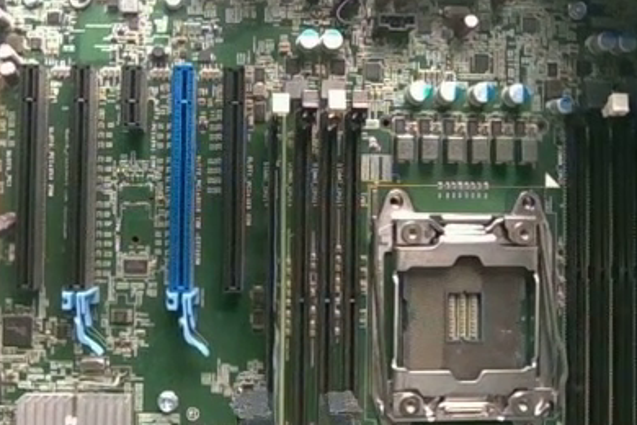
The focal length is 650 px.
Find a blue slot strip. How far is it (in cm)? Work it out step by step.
Location: (180, 295)
Opposite edges: (174, 69), (187, 343)
Span in pixels = √((187 − 174)² + (343 − 69)²) = 274 px
Real span ≈ 10.9 cm
Distance from the camera = focal length × real span ÷ span in pixels = 650 × 10.9 ÷ 274 = 25.9 cm
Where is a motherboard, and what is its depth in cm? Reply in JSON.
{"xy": [191, 192], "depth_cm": 26.3}
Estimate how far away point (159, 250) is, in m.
0.266
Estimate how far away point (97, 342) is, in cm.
26.3
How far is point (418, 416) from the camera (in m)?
0.262
